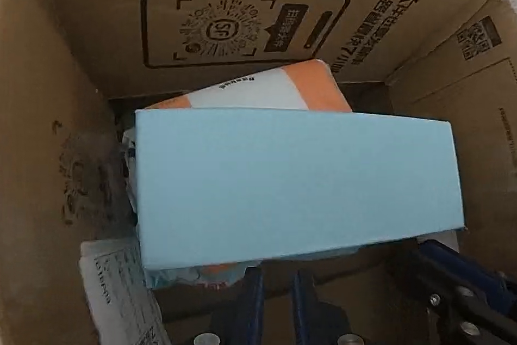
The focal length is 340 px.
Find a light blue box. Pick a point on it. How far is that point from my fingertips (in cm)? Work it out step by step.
Where the fingertips would meet: pixel (281, 281), depth ≈ 13.1 cm
Light blue box: pixel (298, 187), depth ≈ 12.8 cm
Forward = object depth − fingertip depth = 12.8 − 13.1 = -0.3 cm
Right of the fingertips ≈ 0.6 cm
Down from the fingertips ≈ -3.7 cm
Total distance = √(forward² + right² + down²) = √((-0.3)² + 0.6² + (-3.7)²) = 3.8 cm
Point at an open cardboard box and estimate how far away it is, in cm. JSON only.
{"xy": [34, 92], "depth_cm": 8.4}
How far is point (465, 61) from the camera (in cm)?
18.0
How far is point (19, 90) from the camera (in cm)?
7.4
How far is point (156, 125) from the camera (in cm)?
11.2
